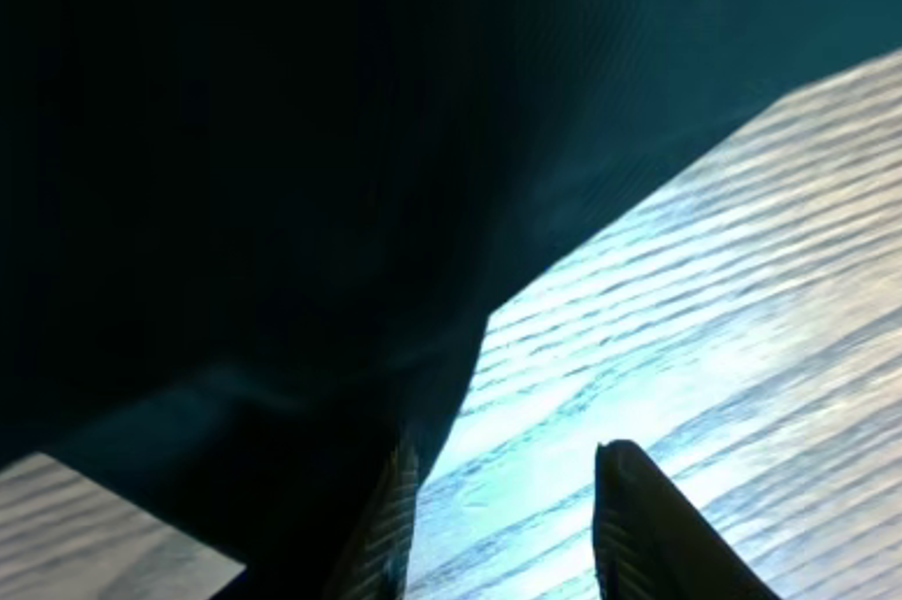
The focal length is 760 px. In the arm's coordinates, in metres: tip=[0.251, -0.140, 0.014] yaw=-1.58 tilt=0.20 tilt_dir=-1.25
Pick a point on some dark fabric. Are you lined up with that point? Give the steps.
Dark fabric: at (245, 52)
Going straight down, the gripper lands at: (474, 361)
Error right in the picture ≈ -0.028 m
Error up in the picture ≈ 0.050 m
Picture right, in the arm's axes = (cos(yaw), sin(yaw)) = (cos(-1.58), sin(-1.58)) = (-0.009, -1.000)
Picture up, in the arm's axes = (-sin(yaw), cos(yaw)) = (1.000, -0.009)
Move = error right * picture right + error up * picture up = -0.028 * (-0.009, -1.000) + 0.050 * (1.000, -0.009) = (0.050, 0.028) m
Target = tip + move = (0.251, -0.140) + (0.050, 0.028) = (0.301, -0.112) m
Length of the move = sqrt(0.050^2 + 0.028^2) = 0.057 m
Lined up (within 0.02 m)? 0.057 >= 0.02, so no
